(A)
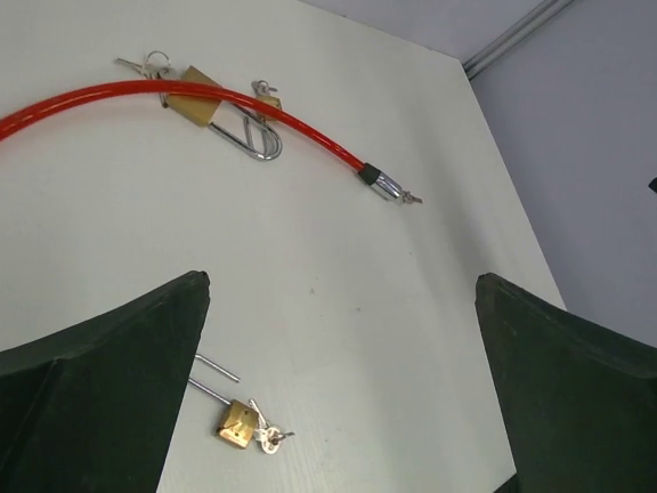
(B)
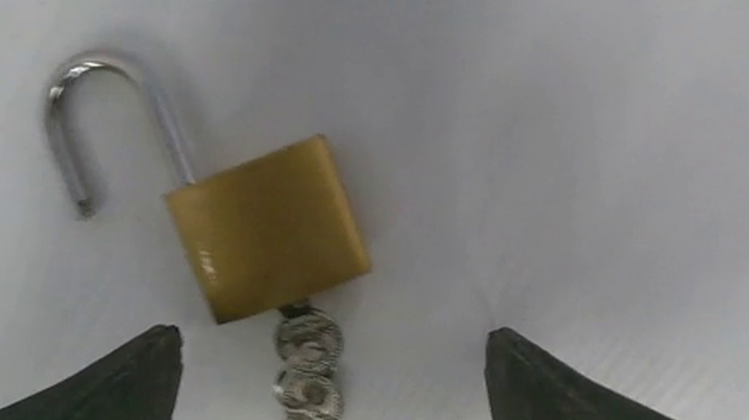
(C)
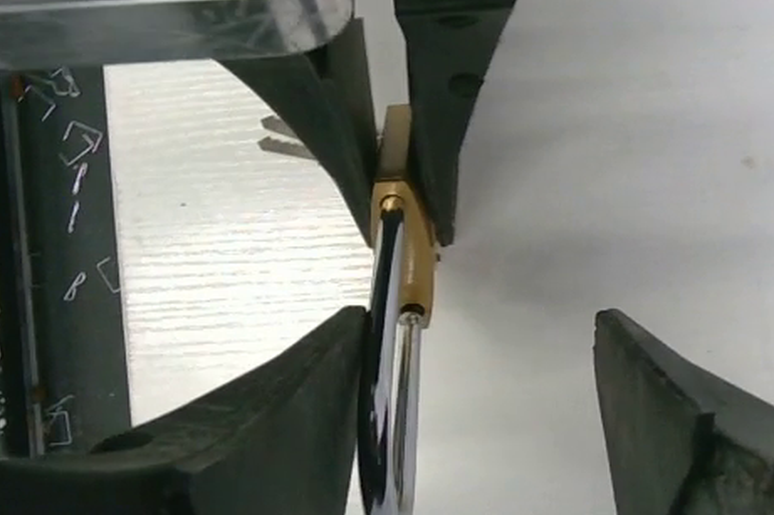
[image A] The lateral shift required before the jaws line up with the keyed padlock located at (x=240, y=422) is 8.4 cm left.
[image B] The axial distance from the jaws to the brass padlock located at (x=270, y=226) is 1.1 cm.
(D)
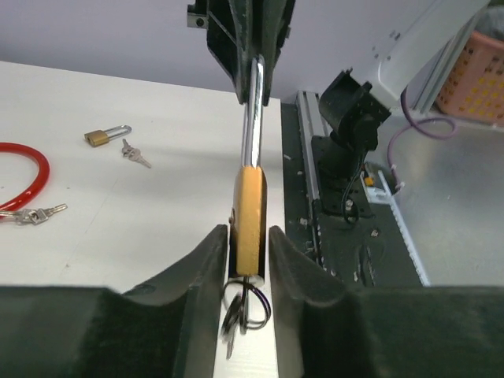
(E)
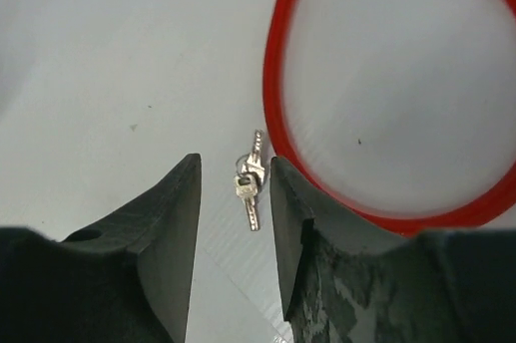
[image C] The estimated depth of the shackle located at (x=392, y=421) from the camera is 14.3 cm.
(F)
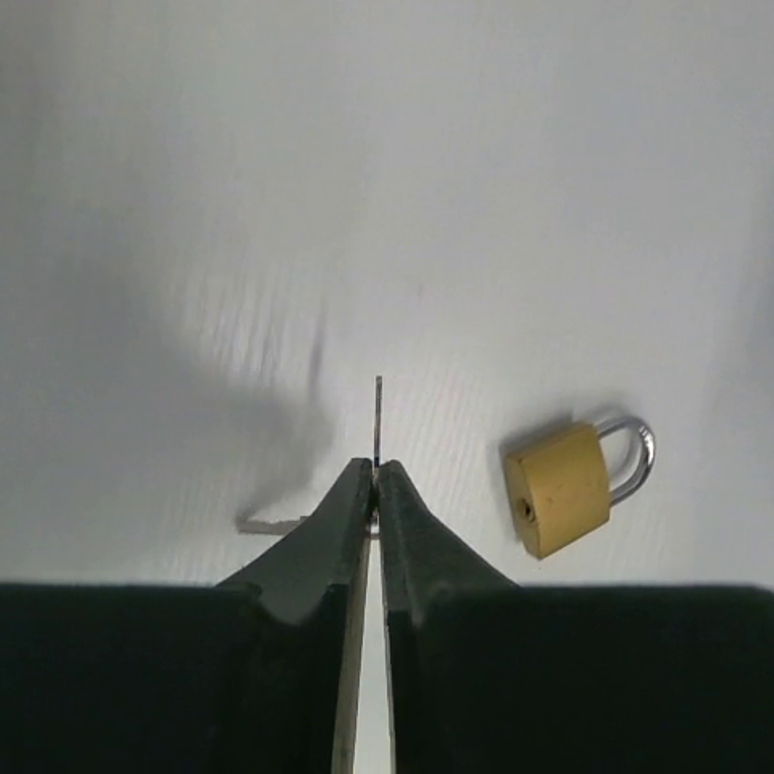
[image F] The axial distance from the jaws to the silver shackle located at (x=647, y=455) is 4.8 cm.
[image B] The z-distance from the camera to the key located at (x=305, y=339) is 15.0 cm.
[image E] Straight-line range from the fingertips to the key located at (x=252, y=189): 12.8 cm.
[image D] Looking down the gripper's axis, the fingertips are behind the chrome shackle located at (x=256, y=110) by 5.8 cm.
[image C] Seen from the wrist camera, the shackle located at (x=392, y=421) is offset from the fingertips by 1.9 cm left.
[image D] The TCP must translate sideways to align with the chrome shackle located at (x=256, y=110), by 0.5 cm right.
